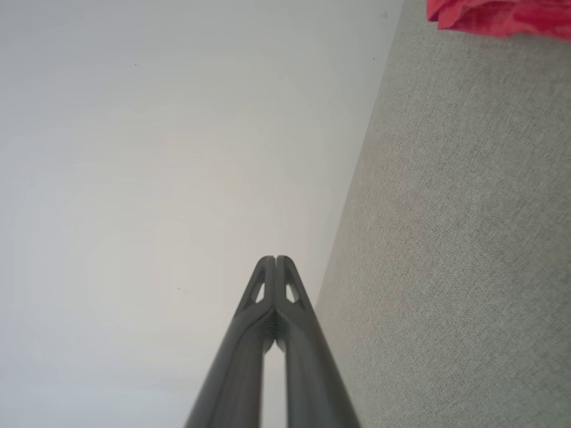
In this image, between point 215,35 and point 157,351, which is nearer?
point 215,35

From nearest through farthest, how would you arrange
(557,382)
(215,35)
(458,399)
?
1. (557,382)
2. (458,399)
3. (215,35)

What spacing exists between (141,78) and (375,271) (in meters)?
0.499

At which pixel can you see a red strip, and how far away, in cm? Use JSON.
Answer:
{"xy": [529, 18], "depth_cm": 11.6}

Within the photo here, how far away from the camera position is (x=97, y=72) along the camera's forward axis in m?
0.488

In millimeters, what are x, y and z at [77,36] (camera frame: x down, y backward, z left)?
(-293, -456, 342)

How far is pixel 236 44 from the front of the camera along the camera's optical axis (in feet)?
1.639

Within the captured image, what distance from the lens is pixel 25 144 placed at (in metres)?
0.530

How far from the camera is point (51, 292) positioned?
712mm

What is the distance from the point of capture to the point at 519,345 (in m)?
0.144

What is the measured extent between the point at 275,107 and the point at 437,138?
0.395m

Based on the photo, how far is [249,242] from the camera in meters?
0.710

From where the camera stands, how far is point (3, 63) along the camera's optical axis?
1.507 ft

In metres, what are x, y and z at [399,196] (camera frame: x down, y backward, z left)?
(-0.015, -0.260, -0.099)

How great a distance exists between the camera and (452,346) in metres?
0.187

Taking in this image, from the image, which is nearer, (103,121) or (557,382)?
(557,382)

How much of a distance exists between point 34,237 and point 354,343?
2.348 ft

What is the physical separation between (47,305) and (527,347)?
96.5 centimetres
